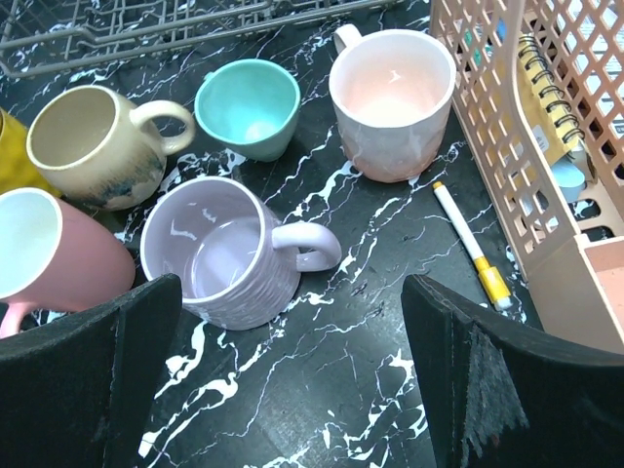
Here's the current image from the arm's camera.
**Question:** Is the teal cup at (248, 101) to the right of the parallel jaws? (Y/N)
**Answer:** N

**Question:** With the tan cup at (120, 168) as the reference, is the teal cup at (248, 101) to its left or right in the image?
**Answer:** Right

**Question:** The teal cup at (248, 101) stays where it is. Does the cream-pink cup at (63, 263) need to be moved left or right to reach it?
**Answer:** Right

**Question:** Reply with right or left: which side of the teal cup at (248, 101) is the dish rack at (63, 34) on in the image?
**Answer:** Left

**Question:** On the screen, to get to the cream-pink cup at (63, 263), which vertical direction does the teal cup at (248, 101) need to take?
**Answer:** Down

**Question:** On the screen, to get to the dish rack at (63, 34), which vertical direction does the cream-pink cup at (63, 263) need to take?
**Answer:** Up

